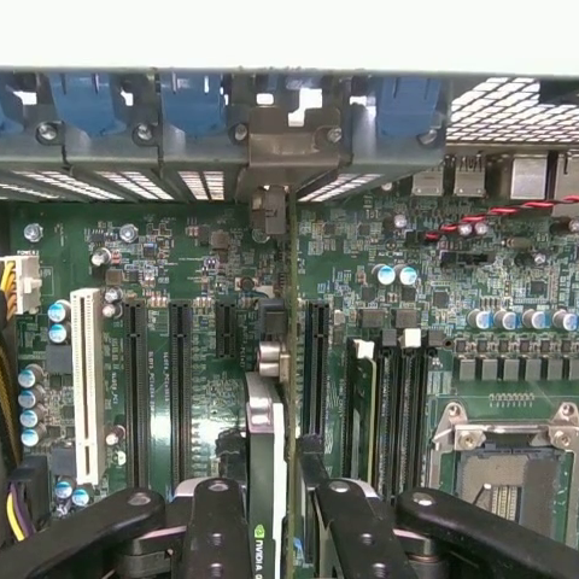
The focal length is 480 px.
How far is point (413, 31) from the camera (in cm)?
6.1
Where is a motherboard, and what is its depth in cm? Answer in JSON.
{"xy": [438, 300], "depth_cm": 21.7}
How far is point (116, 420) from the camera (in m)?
0.218
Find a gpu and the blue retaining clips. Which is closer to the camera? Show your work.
Gpu: pixel (267, 436), depth ≈ 13.4 cm
Blue retaining clips: pixel (191, 107), depth ≈ 9.0 cm
Depths: 9.0 < 13.4
Answer: blue retaining clips
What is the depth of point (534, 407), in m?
0.225
